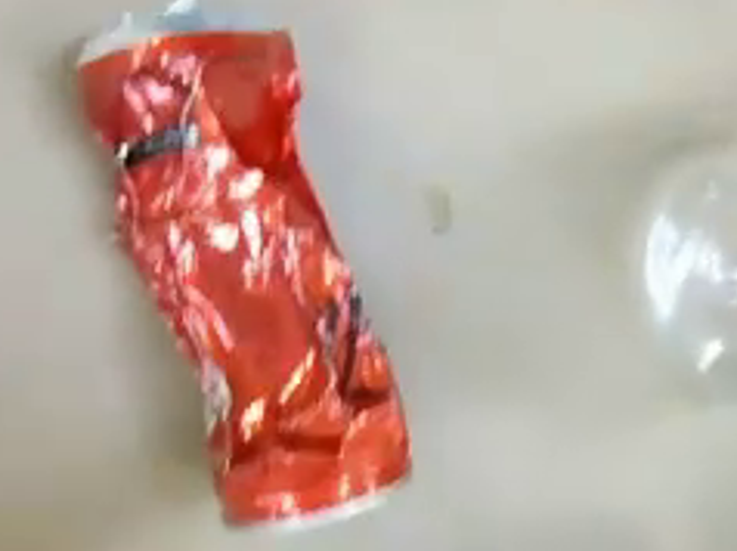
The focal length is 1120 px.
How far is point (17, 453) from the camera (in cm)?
29.1
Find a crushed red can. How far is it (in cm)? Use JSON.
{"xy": [252, 270], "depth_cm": 26.4}
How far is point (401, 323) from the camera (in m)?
0.317
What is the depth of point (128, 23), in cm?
25.9
